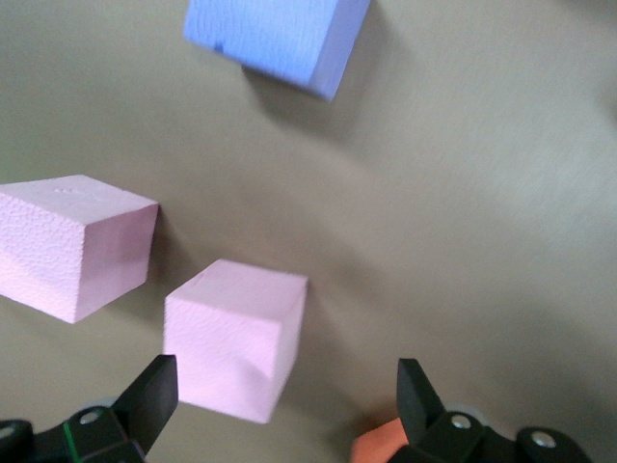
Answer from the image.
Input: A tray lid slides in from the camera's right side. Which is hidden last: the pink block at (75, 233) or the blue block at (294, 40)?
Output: the pink block
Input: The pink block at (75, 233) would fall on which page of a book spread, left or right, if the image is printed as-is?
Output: left
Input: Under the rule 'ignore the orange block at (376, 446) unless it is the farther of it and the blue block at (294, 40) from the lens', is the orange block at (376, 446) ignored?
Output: no
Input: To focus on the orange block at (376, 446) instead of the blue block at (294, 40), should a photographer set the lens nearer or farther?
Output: farther
